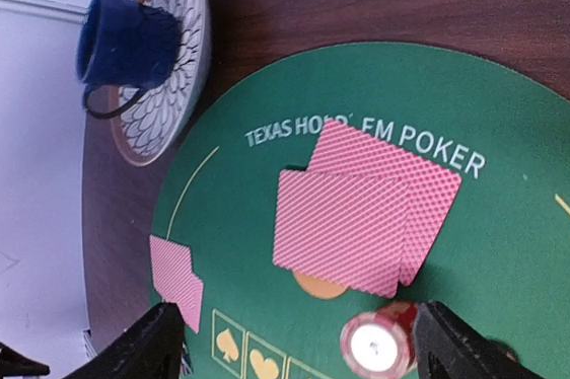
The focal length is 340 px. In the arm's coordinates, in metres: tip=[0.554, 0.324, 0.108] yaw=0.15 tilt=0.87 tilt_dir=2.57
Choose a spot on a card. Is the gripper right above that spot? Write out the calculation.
Card: at (341, 225)
Where the gripper would land: (419, 263)
Error right in the picture ≈ -0.048 m
Error up in the picture ≈ 0.018 m
Picture right, in the arm's axes = (cos(yaw), sin(yaw)) = (cos(0.15), sin(0.15)) = (0.989, 0.149)
Picture up, in the arm's axes = (-sin(yaw), cos(yaw)) = (-0.149, 0.989)
Move = error right × picture right + error up × picture up = -0.048 × (0.989, 0.149) + 0.018 × (-0.149, 0.989) = (-0.050, 0.011) m
Target = tip + move = (0.554, 0.324) + (-0.050, 0.011) = (0.504, 0.335) m
Length of the move = √((-0.050)² + 0.011²) = 0.051 m
Lined up (within 0.02 m)? 0.051 ≥ 0.02, so no
